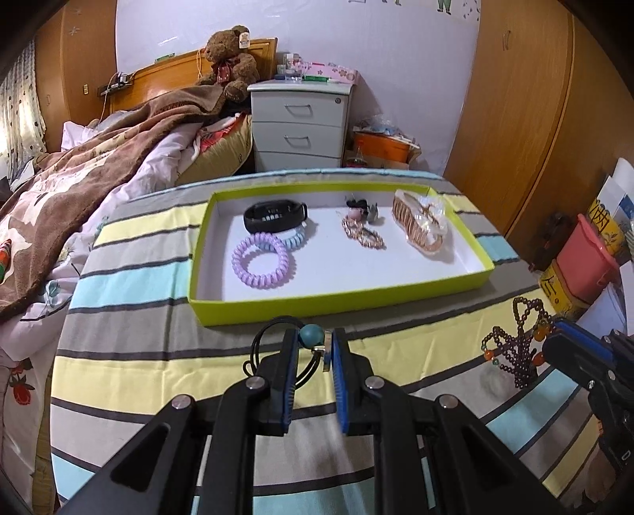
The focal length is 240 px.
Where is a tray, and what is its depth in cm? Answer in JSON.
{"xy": [333, 276], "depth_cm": 21.6}
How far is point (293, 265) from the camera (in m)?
0.221
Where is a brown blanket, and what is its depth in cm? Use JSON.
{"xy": [124, 151], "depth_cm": 58.1}
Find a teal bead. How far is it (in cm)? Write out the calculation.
Pixel: (311, 335)
Opposite edges: (299, 336), (324, 336)
Size in pixels = 324 − 299 = 25 px
True size ≈ 1.2 cm
Distance = focal length × true size / size in pixels = 240 × 1.2 / 25 = 11.5 cm
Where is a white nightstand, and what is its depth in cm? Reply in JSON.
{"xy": [300, 120], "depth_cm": 82.2}
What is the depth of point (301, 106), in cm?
77.8
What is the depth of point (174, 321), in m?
0.176
